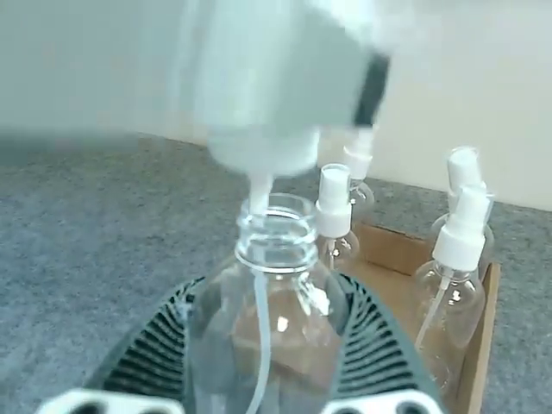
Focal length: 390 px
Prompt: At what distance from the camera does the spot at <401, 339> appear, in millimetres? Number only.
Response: 90

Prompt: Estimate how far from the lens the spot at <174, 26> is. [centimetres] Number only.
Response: 49.1

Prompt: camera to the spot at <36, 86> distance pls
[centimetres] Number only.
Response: 65.9

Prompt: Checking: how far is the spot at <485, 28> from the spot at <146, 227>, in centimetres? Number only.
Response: 38.7

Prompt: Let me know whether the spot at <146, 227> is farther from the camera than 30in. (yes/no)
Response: no

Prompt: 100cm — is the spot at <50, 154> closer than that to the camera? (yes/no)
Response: yes

